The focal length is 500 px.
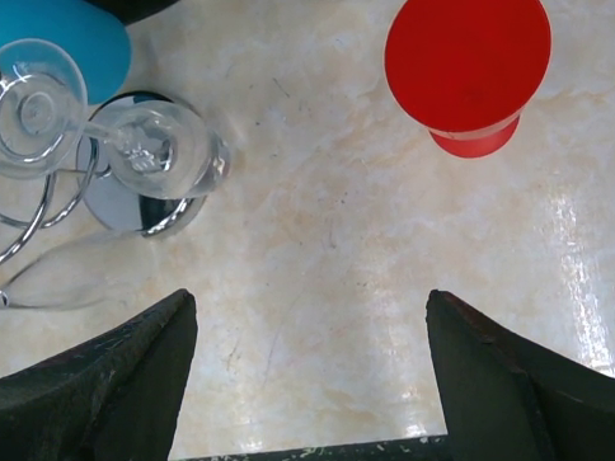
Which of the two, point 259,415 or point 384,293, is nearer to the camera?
point 384,293

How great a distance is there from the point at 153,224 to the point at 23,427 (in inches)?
17.26

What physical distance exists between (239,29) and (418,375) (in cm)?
35.4

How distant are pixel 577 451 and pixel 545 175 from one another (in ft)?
1.211

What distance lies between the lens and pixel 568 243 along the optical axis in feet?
1.268

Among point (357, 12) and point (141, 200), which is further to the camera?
point (141, 200)

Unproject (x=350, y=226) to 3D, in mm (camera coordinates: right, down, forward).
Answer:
(38, -3, 441)

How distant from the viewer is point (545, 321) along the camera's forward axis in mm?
394

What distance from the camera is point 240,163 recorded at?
0.472 metres

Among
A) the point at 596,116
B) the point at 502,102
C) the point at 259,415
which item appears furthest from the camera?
the point at 259,415

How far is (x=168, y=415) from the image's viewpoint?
0.121 m

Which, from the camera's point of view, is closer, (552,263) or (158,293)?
(552,263)

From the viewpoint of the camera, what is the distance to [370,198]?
43.5 centimetres

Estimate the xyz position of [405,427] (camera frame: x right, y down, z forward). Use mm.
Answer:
(87, 173, 432)

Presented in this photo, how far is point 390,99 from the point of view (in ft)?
1.399

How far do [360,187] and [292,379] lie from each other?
18.8cm

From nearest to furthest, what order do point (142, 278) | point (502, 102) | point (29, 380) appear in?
point (29, 380) < point (502, 102) < point (142, 278)

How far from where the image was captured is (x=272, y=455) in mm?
478

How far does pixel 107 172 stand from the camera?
48.8cm

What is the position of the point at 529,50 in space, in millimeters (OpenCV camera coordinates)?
(107, -87, 235)

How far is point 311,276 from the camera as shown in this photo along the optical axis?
454mm

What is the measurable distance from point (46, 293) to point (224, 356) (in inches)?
7.16

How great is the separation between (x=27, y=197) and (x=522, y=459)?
0.588 m
